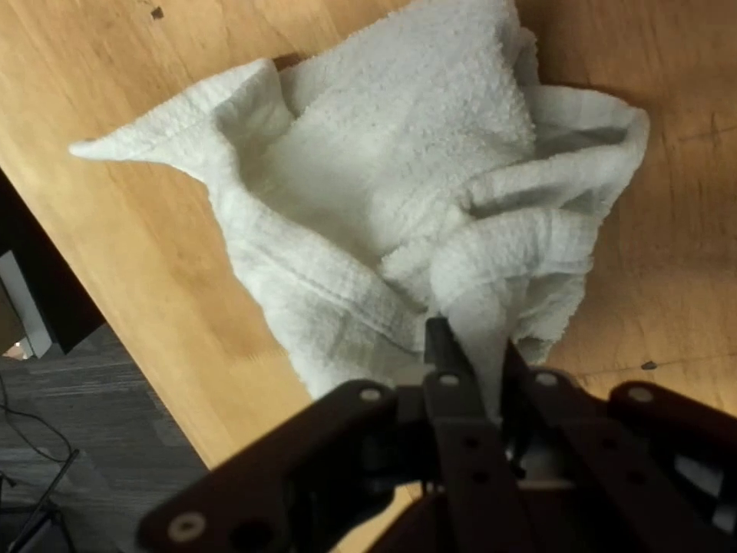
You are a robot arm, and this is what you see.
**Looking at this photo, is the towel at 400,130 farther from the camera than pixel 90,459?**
no

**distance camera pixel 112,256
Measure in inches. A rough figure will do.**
13 inches

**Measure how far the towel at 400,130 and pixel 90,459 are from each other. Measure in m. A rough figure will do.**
2.49 metres

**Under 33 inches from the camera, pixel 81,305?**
no

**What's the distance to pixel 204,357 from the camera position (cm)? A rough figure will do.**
35 centimetres

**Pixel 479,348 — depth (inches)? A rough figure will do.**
6 inches

